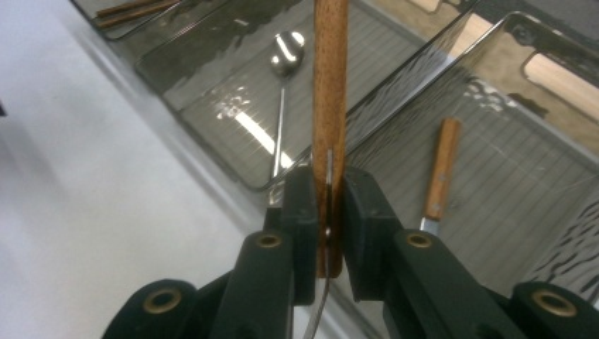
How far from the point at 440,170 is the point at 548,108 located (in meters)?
0.121

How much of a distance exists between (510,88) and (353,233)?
30.7 cm

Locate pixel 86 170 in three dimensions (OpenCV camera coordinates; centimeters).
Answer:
(-20.2, 0.1, 29.0)

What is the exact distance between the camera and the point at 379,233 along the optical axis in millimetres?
72

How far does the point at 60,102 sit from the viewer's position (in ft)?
1.053

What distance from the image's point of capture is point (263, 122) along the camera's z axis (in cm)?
30.2

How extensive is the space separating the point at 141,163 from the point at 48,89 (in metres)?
0.149

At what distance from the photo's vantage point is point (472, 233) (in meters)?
0.253

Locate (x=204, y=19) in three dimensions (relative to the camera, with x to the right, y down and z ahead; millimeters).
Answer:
(-81, -128, 260)

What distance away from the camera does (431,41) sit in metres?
0.239

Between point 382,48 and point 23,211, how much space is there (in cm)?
38.4

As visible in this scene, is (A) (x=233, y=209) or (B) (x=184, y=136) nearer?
(A) (x=233, y=209)

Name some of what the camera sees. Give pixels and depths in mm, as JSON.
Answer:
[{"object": "wooden-handled table knife", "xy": [329, 92], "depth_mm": 80}]

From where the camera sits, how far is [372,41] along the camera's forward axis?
34.0cm

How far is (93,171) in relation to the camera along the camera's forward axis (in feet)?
0.948

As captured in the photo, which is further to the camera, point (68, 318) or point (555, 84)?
point (555, 84)

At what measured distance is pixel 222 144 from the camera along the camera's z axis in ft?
0.965

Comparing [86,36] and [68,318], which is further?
[86,36]
